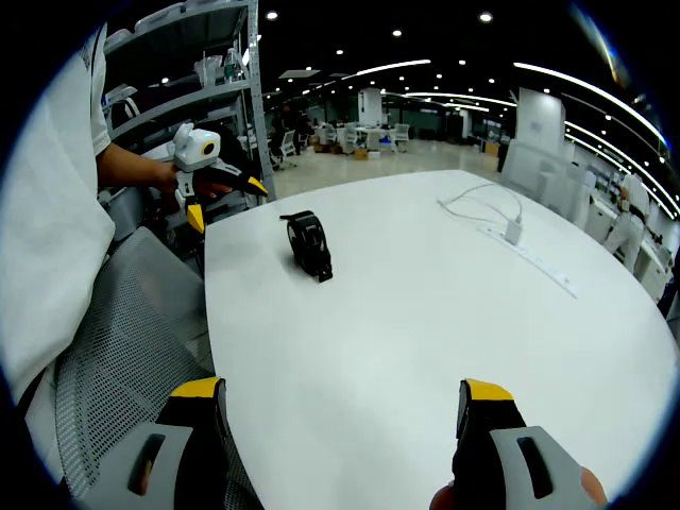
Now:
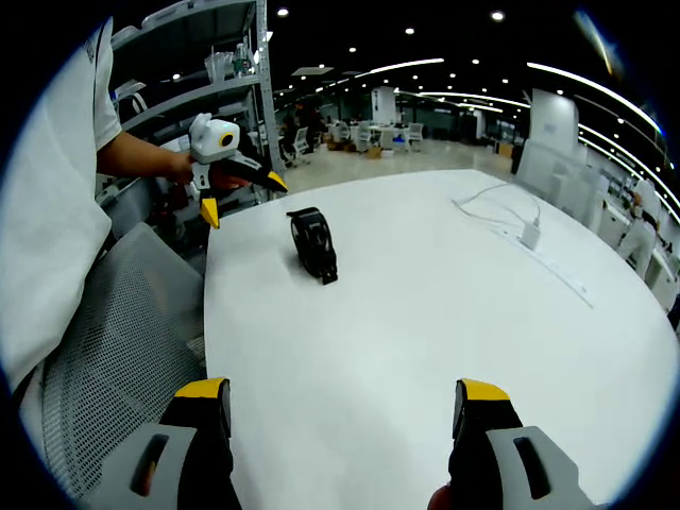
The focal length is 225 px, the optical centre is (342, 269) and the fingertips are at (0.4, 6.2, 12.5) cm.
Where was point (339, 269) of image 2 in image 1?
[334, 268]
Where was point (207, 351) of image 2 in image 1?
[212, 350]
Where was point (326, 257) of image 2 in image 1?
[321, 257]
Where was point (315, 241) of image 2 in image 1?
[311, 242]
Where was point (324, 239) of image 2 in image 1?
[319, 240]
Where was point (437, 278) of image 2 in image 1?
[425, 275]
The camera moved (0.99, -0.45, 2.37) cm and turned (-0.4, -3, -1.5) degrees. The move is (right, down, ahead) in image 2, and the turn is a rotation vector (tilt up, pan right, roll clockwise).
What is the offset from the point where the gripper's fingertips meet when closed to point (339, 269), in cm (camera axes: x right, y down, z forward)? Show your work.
Match in image 1: (334, 268)
Lens distortion: small
Corrected for the turn = (334, 268) rotated by (0.4, 3, 1.5) degrees = (346, 266)
Disparity in x = 346 - 339 = 7 px, too small to triangulate
Estimated depth ≈ 33.0 cm
Right of the camera = (x - centre x) × depth / focal length = (339 - 342) × 33.0 / 225 = -0.4 cm
Down from the camera = (y - centre y) × depth / focal length = (269 - 269) × 33.0 / 225 = 0.0 cm
From the fingertips = (right, down, depth) - fingertips = (-0.4, 0.0, 33.0) - (0.4, 6.2, 12.5) = (-0.8, -6.2, 20.5) cm
Between the fingers? no
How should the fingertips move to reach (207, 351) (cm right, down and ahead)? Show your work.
Match in image 1: (212, 350)
Lens distortion: too large to triangulate
Estimated depth ≈ 22.5 cm
Right of the camera ≈ -16.3 cm
Down from the camera ≈ 9.9 cm
From the fingertips = (right, down, depth) - fingertips = (-16.3, 9.9, 22.5) - (0.4, 6.2, 12.5) = (-16.7, 3.7, 10.0) cm
Between the fingers? no
